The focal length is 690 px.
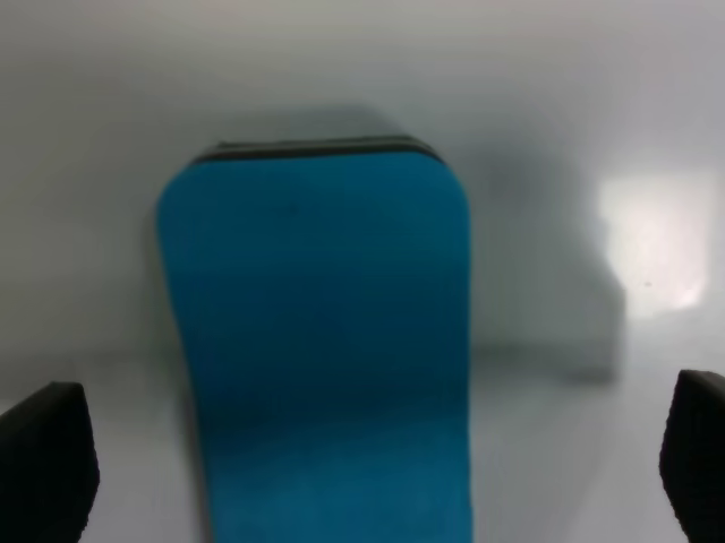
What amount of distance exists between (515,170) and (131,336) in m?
0.10

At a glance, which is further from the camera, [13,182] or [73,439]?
[13,182]

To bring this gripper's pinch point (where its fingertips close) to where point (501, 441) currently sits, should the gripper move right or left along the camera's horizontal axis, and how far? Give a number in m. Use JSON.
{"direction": "right", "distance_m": 0.033}

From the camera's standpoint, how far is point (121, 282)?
161 millimetres

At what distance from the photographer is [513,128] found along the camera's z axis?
0.15 metres

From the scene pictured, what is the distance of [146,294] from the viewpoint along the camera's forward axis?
6.39 inches

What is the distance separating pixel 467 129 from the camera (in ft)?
0.51

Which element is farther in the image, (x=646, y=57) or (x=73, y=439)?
(x=646, y=57)

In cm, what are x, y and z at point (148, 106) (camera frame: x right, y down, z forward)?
(-4.7, -3.6, 15.1)

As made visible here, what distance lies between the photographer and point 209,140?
153mm

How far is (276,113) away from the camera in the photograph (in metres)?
0.15

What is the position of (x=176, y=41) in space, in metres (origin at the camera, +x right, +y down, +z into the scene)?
(-0.040, -0.050, 0.149)

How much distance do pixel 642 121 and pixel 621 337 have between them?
2.04 inches

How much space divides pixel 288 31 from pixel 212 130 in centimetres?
2.7

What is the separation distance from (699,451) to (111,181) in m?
0.13

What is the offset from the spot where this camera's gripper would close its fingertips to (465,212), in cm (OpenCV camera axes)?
(1.8, -4.2, 1.8)

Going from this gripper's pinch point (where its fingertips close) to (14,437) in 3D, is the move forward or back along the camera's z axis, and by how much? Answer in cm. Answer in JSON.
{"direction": "back", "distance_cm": 2.4}

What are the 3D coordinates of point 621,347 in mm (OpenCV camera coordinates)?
(63, 19, 171)

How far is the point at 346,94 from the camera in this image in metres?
0.15

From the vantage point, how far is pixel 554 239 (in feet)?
0.53

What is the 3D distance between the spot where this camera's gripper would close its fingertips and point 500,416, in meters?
0.07

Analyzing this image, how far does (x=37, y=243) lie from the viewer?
0.16m

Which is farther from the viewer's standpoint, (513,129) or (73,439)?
(513,129)

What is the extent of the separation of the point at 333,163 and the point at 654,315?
0.09 metres
